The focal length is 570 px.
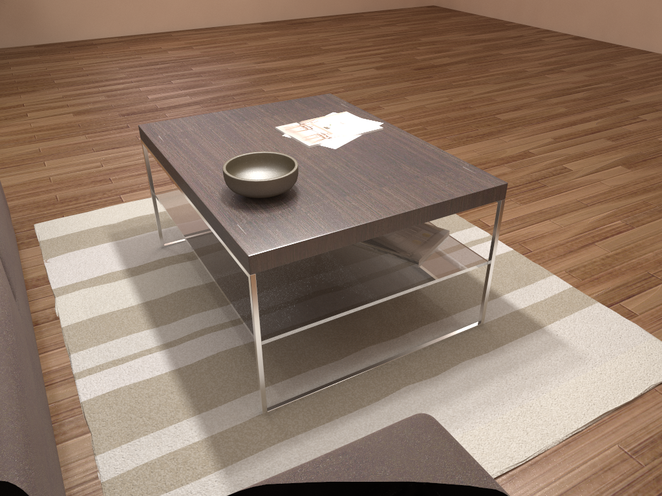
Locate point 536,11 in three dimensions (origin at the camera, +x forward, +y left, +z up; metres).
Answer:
(6.83, -2.45, 2.82)

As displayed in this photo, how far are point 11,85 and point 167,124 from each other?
11.0ft

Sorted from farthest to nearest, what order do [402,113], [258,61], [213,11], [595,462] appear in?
[213,11], [258,61], [402,113], [595,462]

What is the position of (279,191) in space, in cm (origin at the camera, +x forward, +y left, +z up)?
(162, 15, 16)

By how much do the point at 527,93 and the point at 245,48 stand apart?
2.95 metres

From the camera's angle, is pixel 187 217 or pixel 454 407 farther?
pixel 187 217

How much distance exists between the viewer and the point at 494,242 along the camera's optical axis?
186cm

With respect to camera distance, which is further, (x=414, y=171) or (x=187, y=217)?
(x=187, y=217)

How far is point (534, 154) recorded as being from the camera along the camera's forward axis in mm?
3429

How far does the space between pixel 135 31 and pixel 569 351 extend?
621cm

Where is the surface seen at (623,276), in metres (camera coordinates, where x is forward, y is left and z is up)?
(2.32, -1.18, -0.11)

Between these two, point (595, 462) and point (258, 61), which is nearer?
point (595, 462)

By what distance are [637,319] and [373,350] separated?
986 mm

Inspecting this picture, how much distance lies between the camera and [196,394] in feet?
5.76

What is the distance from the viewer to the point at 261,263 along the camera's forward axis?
56.2 inches

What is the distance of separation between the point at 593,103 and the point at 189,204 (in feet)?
11.0

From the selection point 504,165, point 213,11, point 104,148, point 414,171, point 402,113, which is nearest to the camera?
point 414,171

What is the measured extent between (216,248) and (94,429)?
68 cm

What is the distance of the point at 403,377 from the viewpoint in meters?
1.82

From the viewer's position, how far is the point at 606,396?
5.72ft

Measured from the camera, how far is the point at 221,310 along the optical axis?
2.11m

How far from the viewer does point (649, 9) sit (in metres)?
5.67

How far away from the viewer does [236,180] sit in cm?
159
